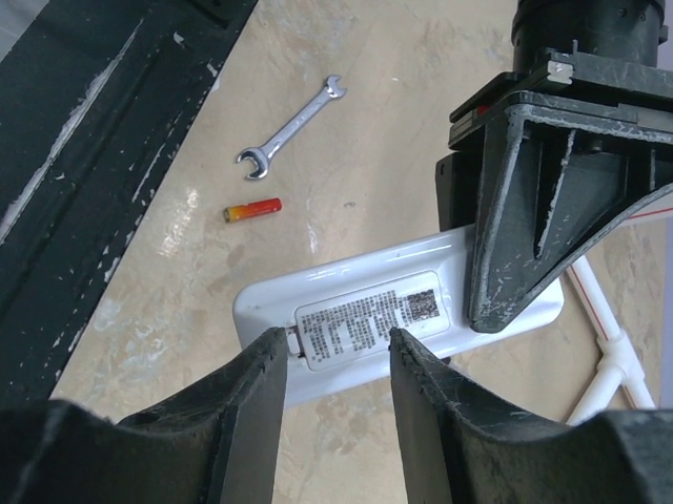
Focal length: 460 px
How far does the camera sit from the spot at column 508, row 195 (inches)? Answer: Estimated at 6.7 in.
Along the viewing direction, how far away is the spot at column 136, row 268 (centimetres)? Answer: I'd estimate 29.5 cm.
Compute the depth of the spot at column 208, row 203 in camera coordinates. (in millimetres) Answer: Its depth is about 327 mm.
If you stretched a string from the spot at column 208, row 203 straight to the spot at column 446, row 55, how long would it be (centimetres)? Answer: Somewhere around 32.6 cm.
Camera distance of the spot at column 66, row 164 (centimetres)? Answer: About 28.4 cm.
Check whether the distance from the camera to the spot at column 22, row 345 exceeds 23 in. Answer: No.
